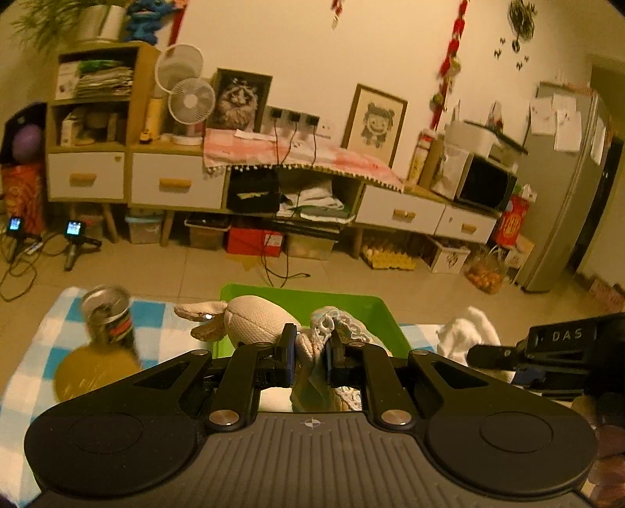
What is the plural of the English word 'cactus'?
Cacti or cactuses.
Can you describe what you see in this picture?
My black gripper is over a table with a blue and white checked cloth, a green bin with soft items and a can, in a room with low cabinets, fans, framed pictures, a microwave and a fridge.
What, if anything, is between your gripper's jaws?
A soft, pale fabric item with lacy trim appears to be between my gripper's jaws.
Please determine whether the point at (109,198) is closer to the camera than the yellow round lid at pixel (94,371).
No
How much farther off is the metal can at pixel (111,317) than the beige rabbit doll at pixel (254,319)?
5.7 cm
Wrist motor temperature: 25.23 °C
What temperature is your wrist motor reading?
My wrist motor is reading 25.23 °C.
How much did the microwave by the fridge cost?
I can't tell the microwave's price from a photo.
